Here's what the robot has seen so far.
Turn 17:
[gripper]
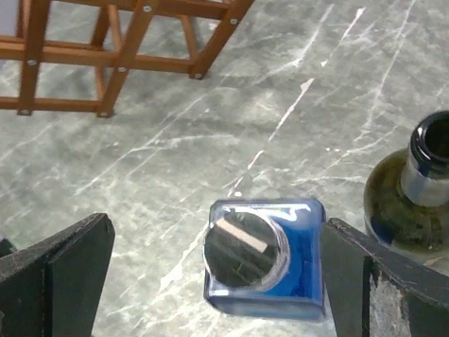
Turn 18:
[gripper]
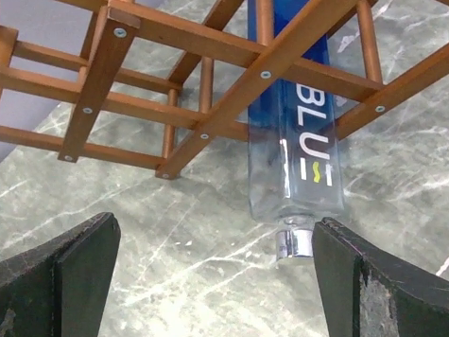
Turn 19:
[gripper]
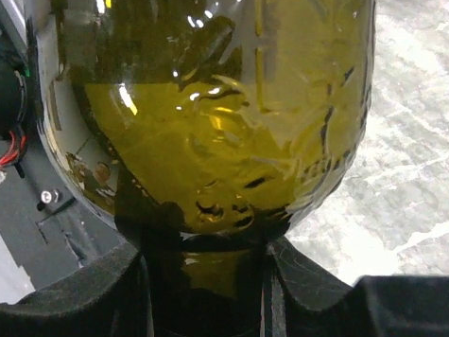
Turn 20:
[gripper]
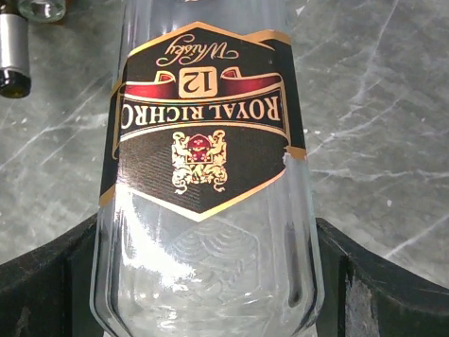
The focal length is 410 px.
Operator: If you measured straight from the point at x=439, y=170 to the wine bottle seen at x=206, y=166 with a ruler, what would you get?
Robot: The distance from the point at x=439, y=170 to the wine bottle seen at x=206, y=166 is 10.9 inches.
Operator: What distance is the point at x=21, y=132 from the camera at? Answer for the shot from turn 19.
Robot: The estimated depth of the point at x=21, y=132 from the camera is 12.4 inches.
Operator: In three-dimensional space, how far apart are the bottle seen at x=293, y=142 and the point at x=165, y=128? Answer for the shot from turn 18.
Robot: Measured in 3D, the distance from the bottle seen at x=293, y=142 to the point at x=165, y=128 is 9.0 inches.
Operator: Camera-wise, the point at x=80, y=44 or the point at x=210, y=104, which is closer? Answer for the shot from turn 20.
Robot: Comparing the point at x=80, y=44 and the point at x=210, y=104, the smaller distance from the camera belongs to the point at x=210, y=104.
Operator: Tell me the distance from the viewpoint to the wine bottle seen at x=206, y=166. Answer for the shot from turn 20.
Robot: The picture puts the wine bottle seen at x=206, y=166 at a depth of 4.7 inches.
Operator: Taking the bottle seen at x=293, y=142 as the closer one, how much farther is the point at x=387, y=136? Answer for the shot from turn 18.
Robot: How much farther the point at x=387, y=136 is than the bottle seen at x=293, y=142 from the camera: 3.3 inches.
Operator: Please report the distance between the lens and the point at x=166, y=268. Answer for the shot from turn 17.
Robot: Measured from the camera, the point at x=166, y=268 is 20.2 inches away.
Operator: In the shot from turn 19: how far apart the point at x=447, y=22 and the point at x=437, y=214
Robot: The distance separating the point at x=447, y=22 and the point at x=437, y=214 is roughly 4.0 inches.
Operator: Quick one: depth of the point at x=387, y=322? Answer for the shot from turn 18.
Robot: In camera coordinates, the point at x=387, y=322 has a depth of 3.1 inches.
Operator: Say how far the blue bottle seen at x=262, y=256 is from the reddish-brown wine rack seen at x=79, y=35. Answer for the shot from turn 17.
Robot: distance from the blue bottle seen at x=262, y=256 to the reddish-brown wine rack seen at x=79, y=35 is roughly 25.6 inches
